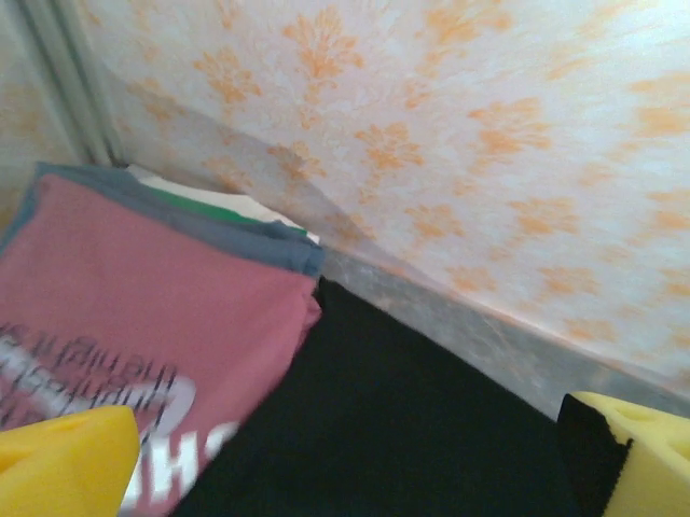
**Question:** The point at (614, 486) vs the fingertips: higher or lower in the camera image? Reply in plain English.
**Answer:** The point at (614, 486) is lower in the camera image.

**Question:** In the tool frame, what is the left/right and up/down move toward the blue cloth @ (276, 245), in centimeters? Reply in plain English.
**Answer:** It's 5.9 centimetres to the left and 7.5 centimetres down in the gripper's frame.

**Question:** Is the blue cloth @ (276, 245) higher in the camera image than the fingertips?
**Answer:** Yes.

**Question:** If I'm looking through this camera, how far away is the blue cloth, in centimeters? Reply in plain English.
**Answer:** About 36.2 centimetres from the camera.

